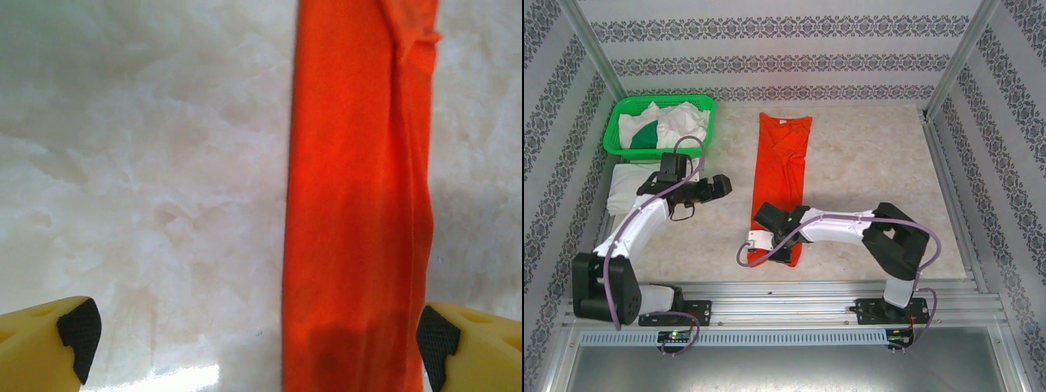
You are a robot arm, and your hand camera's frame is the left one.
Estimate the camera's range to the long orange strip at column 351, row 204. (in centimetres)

27.2 centimetres

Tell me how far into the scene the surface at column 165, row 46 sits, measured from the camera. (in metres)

0.208 metres

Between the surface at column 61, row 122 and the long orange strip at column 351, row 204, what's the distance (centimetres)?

21.7 centimetres

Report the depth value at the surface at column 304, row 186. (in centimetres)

25.1 centimetres

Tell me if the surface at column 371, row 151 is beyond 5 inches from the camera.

yes

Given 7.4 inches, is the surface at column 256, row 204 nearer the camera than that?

no

